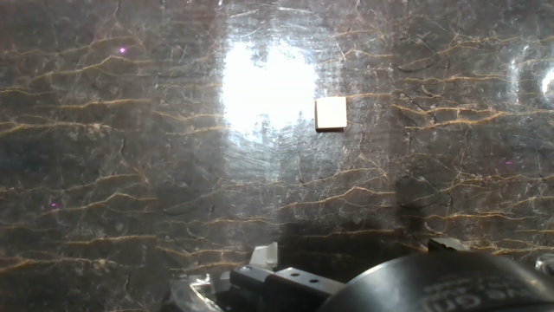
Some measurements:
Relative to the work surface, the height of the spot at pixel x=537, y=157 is 0.0 cm.
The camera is 42.3 cm above the work surface.
